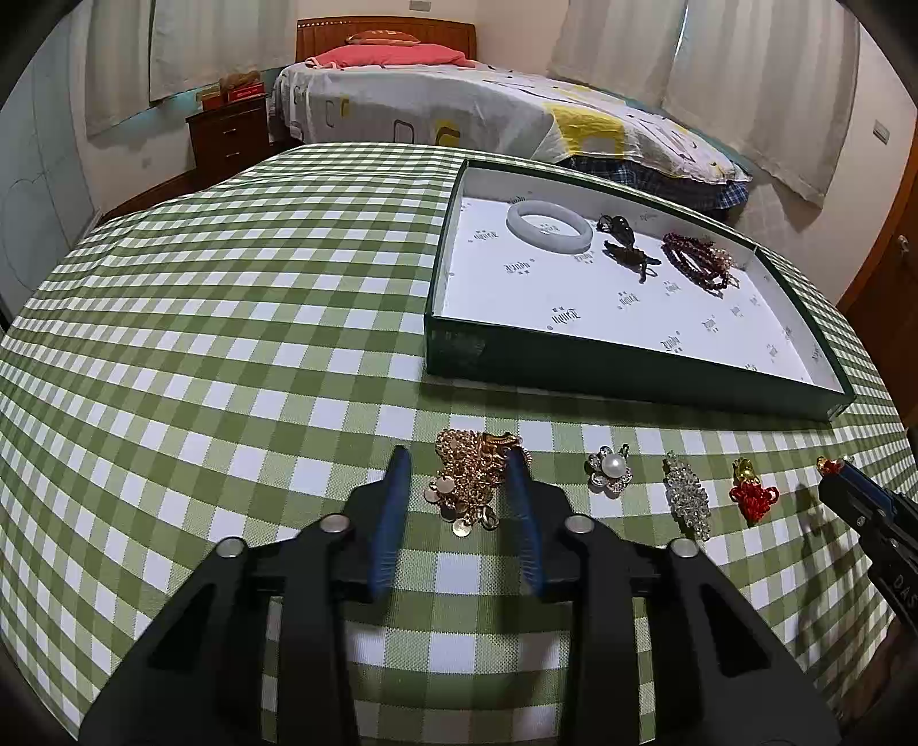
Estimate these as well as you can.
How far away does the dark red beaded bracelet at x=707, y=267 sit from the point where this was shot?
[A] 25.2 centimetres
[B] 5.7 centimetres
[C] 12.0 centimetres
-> A
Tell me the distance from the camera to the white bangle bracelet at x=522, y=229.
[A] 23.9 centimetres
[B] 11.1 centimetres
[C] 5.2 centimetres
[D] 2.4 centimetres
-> A
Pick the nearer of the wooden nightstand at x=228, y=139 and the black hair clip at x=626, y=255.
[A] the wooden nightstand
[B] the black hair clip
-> B
